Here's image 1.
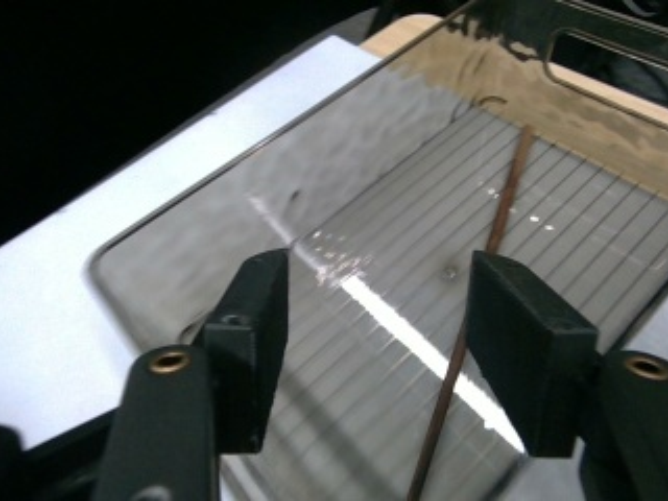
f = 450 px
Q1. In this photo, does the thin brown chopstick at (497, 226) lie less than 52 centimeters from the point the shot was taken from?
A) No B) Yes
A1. B

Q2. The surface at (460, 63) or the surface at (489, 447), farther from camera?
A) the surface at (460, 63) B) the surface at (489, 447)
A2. A

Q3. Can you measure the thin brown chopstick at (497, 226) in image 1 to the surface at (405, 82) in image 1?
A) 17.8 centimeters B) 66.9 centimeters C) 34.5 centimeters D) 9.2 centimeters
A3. D

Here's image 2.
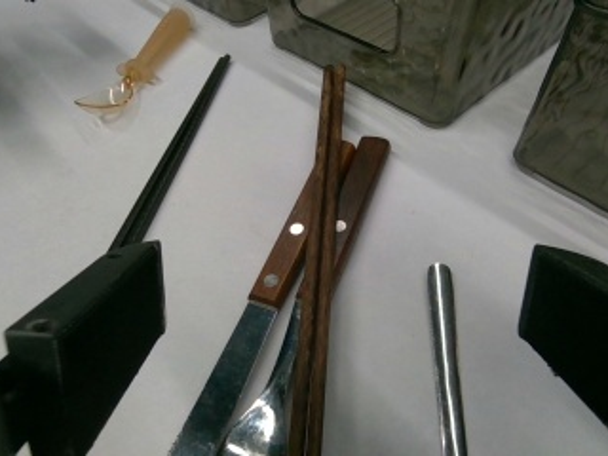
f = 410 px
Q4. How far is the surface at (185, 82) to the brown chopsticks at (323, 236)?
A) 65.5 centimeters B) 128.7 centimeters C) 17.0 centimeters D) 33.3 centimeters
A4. C

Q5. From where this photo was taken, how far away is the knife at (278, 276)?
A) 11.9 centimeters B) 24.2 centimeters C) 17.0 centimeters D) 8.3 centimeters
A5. C

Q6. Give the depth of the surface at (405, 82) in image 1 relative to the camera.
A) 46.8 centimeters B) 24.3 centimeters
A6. B

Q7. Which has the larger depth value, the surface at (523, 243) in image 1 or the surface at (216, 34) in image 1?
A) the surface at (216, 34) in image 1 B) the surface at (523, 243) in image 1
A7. A

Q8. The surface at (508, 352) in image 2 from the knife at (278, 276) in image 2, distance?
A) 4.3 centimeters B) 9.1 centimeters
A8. B

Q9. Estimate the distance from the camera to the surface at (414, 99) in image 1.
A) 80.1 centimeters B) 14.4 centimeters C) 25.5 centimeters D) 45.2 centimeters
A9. C

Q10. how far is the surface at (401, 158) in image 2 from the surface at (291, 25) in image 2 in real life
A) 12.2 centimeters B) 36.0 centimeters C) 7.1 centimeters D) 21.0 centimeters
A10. A

